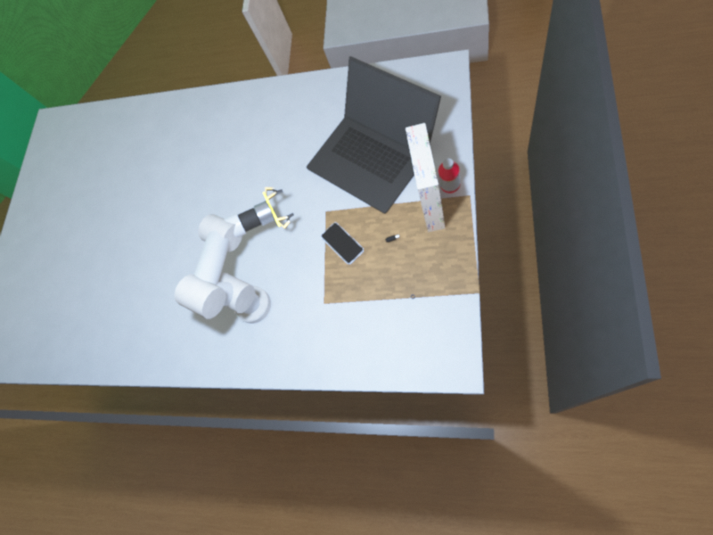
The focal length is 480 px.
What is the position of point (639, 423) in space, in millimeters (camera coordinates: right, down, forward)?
(1085, 600, 1845)

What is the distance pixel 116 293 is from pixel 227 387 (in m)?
0.58

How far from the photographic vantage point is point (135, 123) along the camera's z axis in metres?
1.98

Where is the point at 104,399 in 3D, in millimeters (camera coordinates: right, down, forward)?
(-1264, 660, 2417)

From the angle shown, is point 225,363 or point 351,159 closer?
point 225,363

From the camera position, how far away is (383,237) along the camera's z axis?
155.0 cm

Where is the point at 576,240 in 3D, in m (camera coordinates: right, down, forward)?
(0.604, -0.075, 1.324)

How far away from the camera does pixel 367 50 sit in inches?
98.89

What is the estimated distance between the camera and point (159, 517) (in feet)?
7.08

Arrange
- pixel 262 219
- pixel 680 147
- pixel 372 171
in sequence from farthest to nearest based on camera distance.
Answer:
pixel 680 147
pixel 372 171
pixel 262 219

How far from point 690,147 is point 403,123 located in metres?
1.45

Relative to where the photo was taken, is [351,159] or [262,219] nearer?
[262,219]

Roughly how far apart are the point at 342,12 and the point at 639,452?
2467mm

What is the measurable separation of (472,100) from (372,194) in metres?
1.22

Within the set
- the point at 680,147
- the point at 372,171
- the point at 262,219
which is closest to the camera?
the point at 262,219

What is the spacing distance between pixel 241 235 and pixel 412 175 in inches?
23.13

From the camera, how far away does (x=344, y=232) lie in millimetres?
1580

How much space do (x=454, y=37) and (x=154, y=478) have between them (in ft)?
8.41

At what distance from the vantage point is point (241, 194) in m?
1.74

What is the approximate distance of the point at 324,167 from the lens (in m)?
1.68

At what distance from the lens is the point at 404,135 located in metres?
1.60

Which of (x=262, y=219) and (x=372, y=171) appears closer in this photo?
(x=262, y=219)

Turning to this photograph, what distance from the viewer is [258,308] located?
60.34 inches
